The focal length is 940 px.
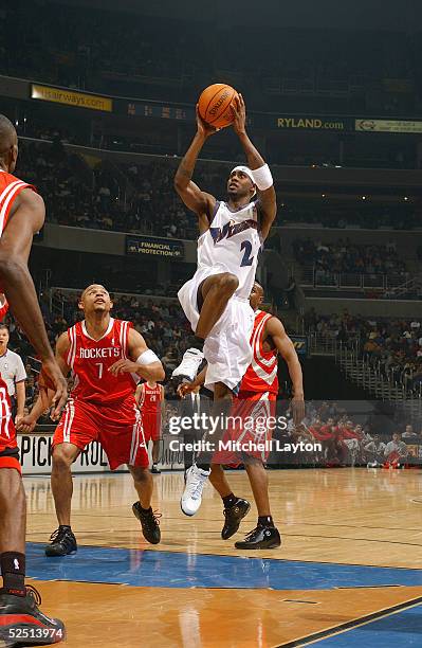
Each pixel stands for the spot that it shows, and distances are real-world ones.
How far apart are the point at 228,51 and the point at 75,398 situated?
3219 centimetres

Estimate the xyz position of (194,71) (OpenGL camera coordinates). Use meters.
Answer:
(-0.63, 9.45, -35.09)

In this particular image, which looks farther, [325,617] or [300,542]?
[300,542]

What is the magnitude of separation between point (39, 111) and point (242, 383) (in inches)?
1031

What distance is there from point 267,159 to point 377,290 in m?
7.52

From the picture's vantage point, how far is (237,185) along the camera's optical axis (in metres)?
6.73

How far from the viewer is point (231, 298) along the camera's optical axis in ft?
21.2

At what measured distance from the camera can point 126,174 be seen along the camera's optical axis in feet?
104

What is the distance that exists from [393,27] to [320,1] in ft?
10.6

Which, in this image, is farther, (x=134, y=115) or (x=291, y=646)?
(x=134, y=115)

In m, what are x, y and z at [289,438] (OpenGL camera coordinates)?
(1.76, -2.57, -21.02)

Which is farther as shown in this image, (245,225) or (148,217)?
(148,217)

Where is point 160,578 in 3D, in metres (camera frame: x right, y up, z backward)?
(-0.29, -1.47, -5.42)

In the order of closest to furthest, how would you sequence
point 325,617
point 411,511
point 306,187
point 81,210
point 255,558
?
point 325,617 < point 255,558 < point 411,511 < point 81,210 < point 306,187

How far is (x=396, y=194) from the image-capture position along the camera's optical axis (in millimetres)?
35312

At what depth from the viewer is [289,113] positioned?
35.1m

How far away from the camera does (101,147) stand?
31672 mm

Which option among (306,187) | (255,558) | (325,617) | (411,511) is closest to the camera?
(325,617)

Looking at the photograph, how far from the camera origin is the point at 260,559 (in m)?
6.31

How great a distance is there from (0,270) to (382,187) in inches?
1290

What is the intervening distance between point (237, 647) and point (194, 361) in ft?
10.7

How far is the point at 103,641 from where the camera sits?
378 cm

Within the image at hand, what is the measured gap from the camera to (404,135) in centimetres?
3503
